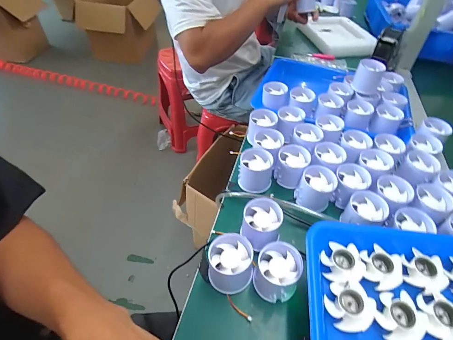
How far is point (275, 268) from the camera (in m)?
0.299
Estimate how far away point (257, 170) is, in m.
0.417
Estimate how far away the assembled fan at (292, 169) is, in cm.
45.2
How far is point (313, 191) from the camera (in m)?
0.394
